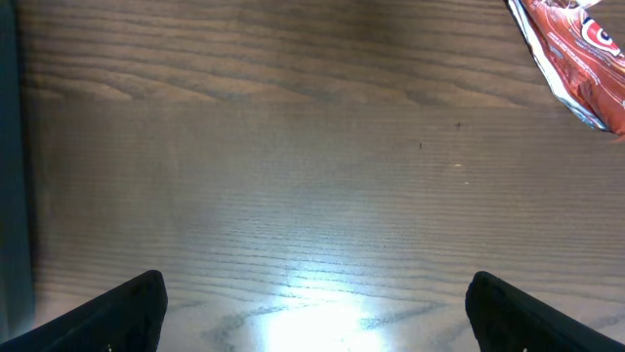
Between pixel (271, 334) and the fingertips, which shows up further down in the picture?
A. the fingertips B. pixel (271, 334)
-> B.
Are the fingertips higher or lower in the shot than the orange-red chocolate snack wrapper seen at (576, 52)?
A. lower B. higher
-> A.
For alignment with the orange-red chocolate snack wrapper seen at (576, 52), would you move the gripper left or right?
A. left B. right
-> B.
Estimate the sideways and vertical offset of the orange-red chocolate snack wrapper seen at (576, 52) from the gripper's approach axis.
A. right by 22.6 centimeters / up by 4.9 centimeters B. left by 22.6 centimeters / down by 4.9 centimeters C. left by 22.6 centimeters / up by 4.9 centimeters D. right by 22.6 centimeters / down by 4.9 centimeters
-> A.
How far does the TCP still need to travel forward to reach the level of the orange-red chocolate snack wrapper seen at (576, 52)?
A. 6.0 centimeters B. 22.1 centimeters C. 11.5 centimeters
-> B.
